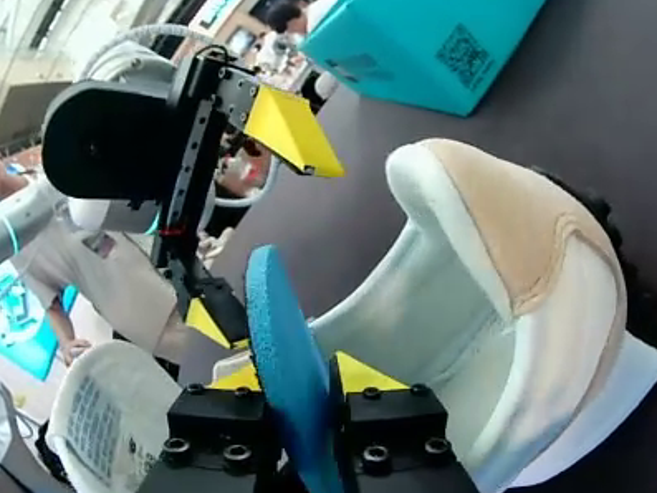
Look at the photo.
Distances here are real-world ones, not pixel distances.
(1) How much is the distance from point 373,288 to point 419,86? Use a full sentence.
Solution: Point 373,288 and point 419,86 are 25.1 centimetres apart.
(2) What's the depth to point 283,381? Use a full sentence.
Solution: The distance between the camera and point 283,381 comes out to 8.2 centimetres.
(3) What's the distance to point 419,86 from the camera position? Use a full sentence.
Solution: In this image, the depth of point 419,86 is roughly 29.8 centimetres.
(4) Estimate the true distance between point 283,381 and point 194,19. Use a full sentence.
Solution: The distance of point 283,381 from point 194,19 is about 773.0 centimetres.
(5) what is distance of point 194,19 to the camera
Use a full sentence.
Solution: Point 194,19 has a depth from the camera of 562.6 centimetres.
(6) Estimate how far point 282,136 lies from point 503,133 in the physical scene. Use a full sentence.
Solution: A string stretched from point 503,133 to point 282,136 would measure 19.0 centimetres.
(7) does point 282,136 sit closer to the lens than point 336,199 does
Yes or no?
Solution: yes
